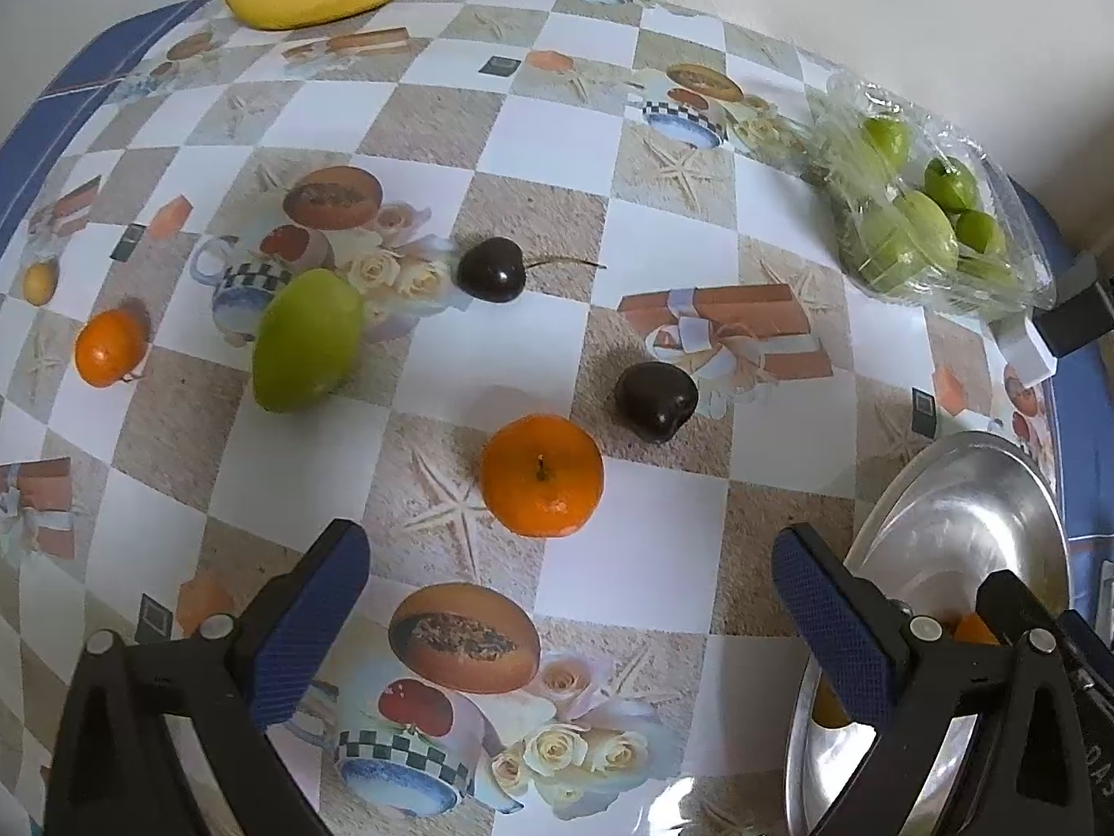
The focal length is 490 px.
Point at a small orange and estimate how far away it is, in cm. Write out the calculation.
Pixel: (542, 479)
Opposite edges: (480, 476), (603, 476)
Apparent span = 603 - 480 = 123 px
Actual span ≈ 3.8 cm
Distance = focal length * actual span / apparent span = 490 * 3.8 / 123 = 15.1 cm
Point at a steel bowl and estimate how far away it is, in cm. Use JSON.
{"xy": [968, 510], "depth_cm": 18.6}
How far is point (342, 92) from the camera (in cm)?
23.0
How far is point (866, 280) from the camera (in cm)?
23.1
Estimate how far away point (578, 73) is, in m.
0.255
